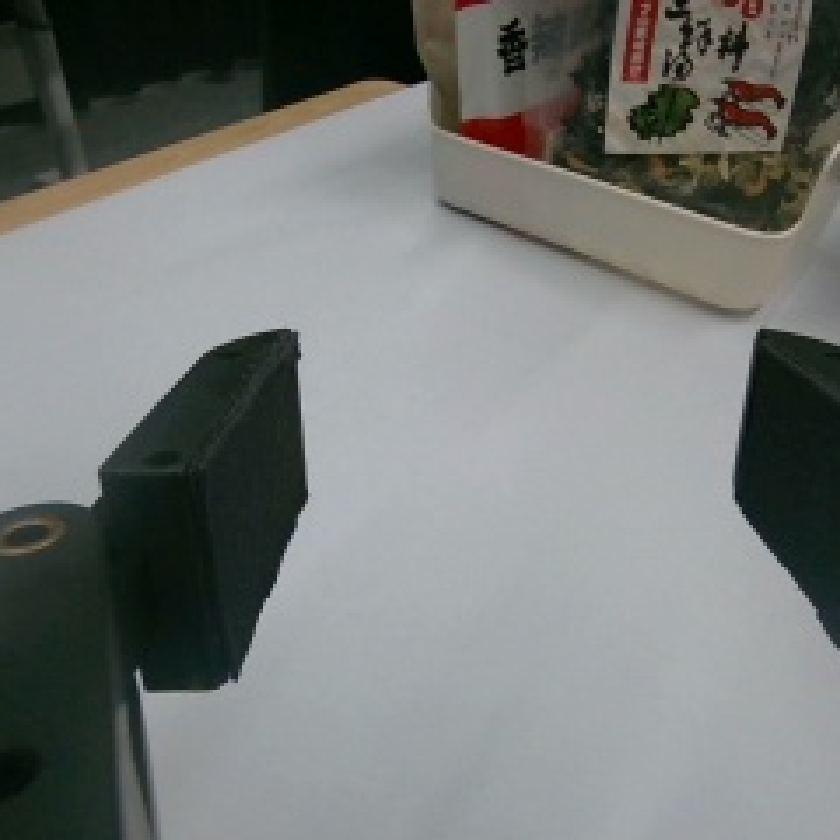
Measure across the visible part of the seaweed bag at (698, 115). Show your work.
True span ≈ 19.2 cm
Edge pixels: (460, 115), (827, 115)
Apparent span = 827 - 460 = 367 px
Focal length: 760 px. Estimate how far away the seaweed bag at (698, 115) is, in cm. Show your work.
Distance from the camera = focal length × true span / apparent span = 760 × 19.2 / 367 = 39.8 cm
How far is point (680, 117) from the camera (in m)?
0.39
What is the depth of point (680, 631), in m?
0.25
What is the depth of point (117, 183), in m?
0.49
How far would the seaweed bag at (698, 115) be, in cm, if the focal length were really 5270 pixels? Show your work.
Distance from the camera = focal length × true span / apparent span = 5270 × 19.2 / 367 = 275.7 cm
